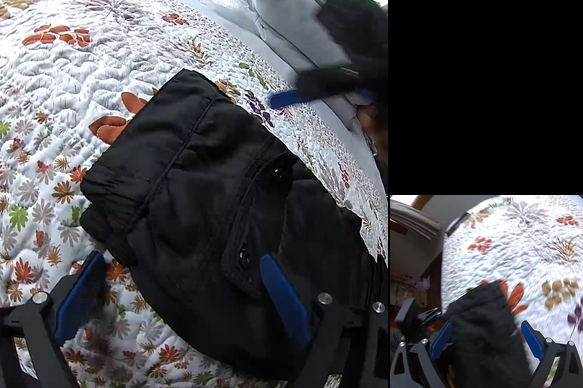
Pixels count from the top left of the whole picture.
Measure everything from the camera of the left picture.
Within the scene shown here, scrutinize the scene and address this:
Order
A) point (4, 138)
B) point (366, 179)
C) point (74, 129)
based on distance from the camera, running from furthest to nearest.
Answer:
point (366, 179), point (74, 129), point (4, 138)

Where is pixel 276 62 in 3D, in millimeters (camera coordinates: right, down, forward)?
(310, -488, 650)

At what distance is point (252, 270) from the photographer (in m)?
0.114

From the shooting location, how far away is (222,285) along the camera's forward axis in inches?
3.95

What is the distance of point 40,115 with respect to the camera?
0.117m

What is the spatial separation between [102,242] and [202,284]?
6.0 cm

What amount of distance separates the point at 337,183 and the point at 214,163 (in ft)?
1.531

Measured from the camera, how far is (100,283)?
0.098 metres

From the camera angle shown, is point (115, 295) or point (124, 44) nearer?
point (115, 295)

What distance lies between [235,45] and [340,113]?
69.1 centimetres

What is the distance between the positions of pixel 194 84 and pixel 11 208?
15.5cm

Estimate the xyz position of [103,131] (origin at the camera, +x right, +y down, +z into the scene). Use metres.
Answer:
(-0.065, -0.046, 0.143)

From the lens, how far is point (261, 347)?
3.95 inches

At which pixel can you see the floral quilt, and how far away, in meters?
(7, 126), 0.098 meters

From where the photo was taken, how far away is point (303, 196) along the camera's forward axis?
0.184 metres

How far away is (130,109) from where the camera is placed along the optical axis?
167 millimetres

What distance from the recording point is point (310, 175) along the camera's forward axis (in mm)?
210

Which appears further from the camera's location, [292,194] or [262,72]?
[262,72]
